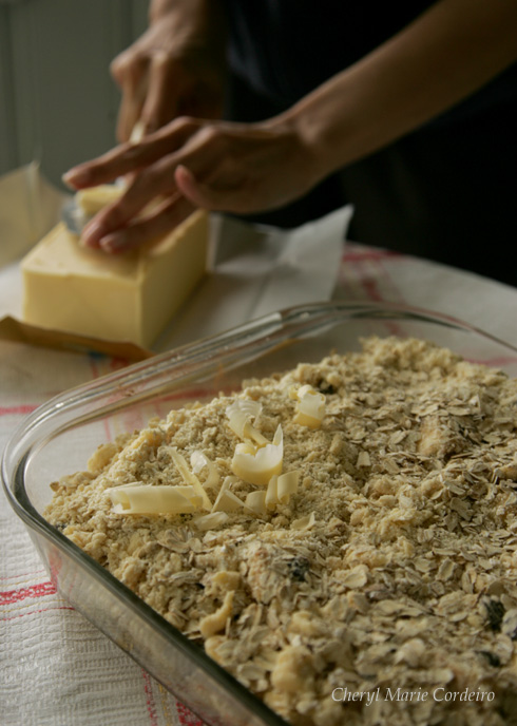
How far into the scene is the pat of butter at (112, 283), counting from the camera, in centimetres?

70.9

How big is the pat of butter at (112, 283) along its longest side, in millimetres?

115

